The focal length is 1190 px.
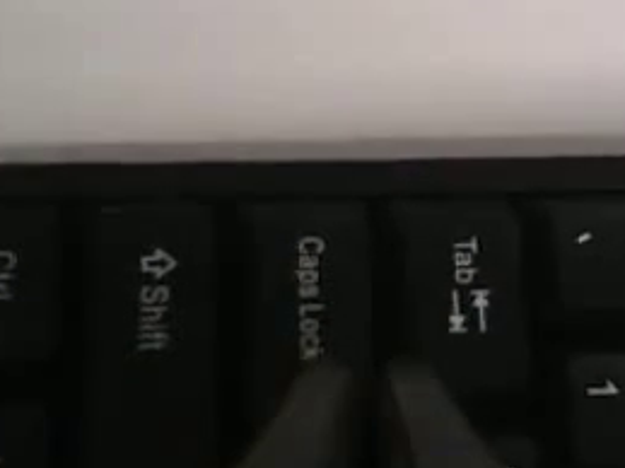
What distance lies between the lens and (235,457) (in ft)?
0.461

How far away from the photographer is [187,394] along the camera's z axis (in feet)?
0.462

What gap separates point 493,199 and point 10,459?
6.6 cm

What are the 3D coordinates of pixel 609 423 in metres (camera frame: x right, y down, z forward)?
(0.035, 0.022, 0.142)

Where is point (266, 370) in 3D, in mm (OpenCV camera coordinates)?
(-5, 16, 142)

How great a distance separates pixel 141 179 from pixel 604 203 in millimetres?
59

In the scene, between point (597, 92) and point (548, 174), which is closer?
point (548, 174)

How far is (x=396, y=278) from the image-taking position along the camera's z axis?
0.147m

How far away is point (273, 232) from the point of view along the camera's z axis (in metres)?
0.147

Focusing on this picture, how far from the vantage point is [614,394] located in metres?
0.143

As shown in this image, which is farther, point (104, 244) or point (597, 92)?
point (597, 92)

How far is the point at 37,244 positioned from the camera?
0.480 feet

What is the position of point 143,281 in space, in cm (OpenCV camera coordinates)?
(-2.0, 0.6, 14.5)

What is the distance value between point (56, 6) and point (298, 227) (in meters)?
0.055

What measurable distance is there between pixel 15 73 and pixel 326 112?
0.045 m

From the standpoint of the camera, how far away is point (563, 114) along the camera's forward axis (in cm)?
17.5

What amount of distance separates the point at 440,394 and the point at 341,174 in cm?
5.0

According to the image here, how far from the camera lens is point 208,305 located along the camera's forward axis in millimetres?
144

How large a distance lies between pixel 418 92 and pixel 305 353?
0.050 metres

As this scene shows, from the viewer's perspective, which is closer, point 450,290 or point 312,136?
point 450,290

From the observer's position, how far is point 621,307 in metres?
0.146
